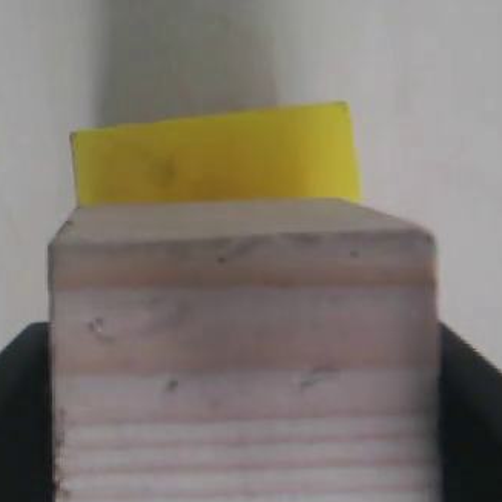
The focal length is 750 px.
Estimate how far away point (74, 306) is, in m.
0.10
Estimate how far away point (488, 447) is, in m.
0.09
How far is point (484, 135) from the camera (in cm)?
31.9
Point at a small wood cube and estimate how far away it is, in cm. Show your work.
Position in the image: (246, 346)
Opposite edges: (54, 385), (434, 381)
Span in the image = sqrt((434 - 54)^2 + (385 - 381)^2) = 380 px
Real span ≈ 5.0 cm
Depth = focal length * real span / span in the image = 750 * 5.0 / 380 = 9.9 cm
